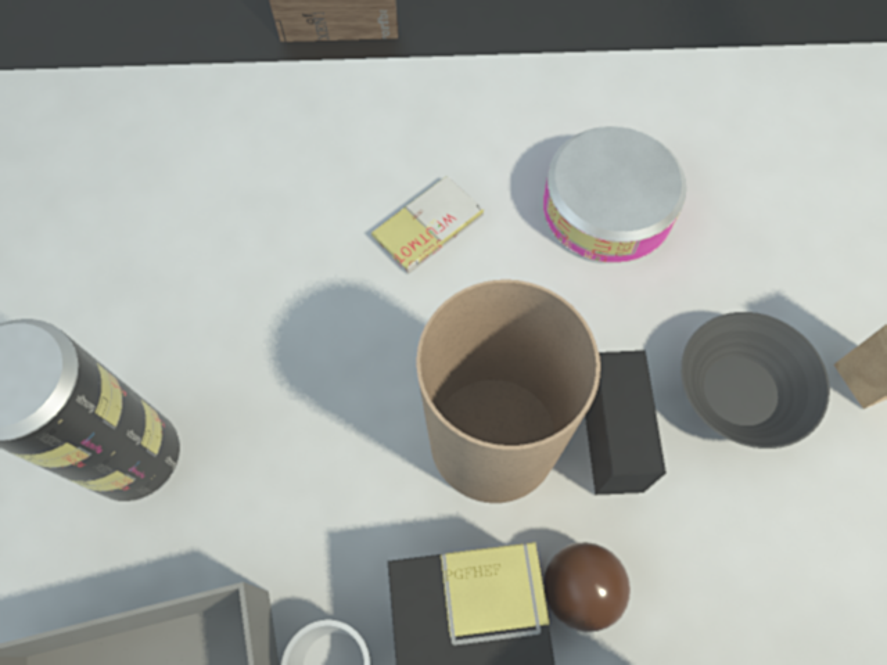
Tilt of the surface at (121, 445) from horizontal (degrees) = 90
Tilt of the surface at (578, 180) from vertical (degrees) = 90
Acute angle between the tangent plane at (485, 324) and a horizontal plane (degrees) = 89
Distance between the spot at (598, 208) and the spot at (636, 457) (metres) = 0.16
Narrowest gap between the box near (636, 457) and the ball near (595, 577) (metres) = 0.03
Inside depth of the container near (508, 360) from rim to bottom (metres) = 0.12
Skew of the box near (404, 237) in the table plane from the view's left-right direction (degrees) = 42
